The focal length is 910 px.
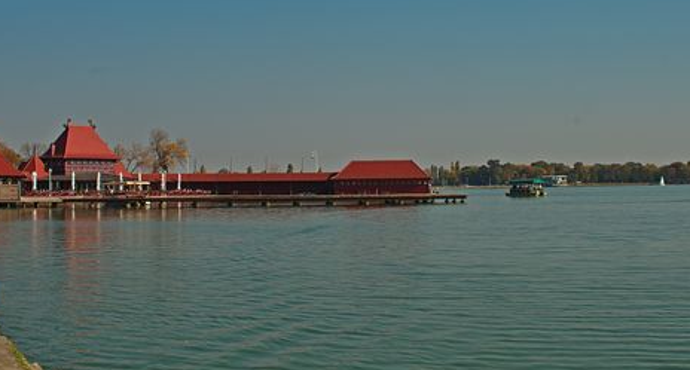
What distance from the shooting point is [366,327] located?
683 inches

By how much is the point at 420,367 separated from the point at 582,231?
37370 millimetres

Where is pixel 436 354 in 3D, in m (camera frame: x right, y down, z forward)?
(1.47, 2.73, 14.69)

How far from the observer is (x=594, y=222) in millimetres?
60430

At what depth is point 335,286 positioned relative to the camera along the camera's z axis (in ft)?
79.8

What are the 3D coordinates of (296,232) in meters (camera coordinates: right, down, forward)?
(-2.62, 2.58, 49.48)

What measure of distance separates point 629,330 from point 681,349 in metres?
1.79

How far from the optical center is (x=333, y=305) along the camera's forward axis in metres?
20.5

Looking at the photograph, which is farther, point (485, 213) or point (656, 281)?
point (485, 213)

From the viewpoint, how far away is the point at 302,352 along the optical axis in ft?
49.2

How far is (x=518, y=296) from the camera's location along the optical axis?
2149cm

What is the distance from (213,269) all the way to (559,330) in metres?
14.7

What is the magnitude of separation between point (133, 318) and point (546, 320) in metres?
8.33

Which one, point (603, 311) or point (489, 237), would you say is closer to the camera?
point (603, 311)

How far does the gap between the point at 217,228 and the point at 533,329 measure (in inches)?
1538

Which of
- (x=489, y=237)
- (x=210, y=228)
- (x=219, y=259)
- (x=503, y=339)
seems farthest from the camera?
(x=210, y=228)

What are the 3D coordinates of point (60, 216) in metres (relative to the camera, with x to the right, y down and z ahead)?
(-22.01, 2.42, 70.62)

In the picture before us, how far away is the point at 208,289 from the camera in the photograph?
23.8m

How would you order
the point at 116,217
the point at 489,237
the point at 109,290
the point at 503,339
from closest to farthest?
1. the point at 503,339
2. the point at 109,290
3. the point at 489,237
4. the point at 116,217

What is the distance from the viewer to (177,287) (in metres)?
24.1

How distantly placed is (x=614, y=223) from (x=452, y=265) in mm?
31651

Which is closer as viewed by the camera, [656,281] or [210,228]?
[656,281]

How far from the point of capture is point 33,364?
41.8 feet
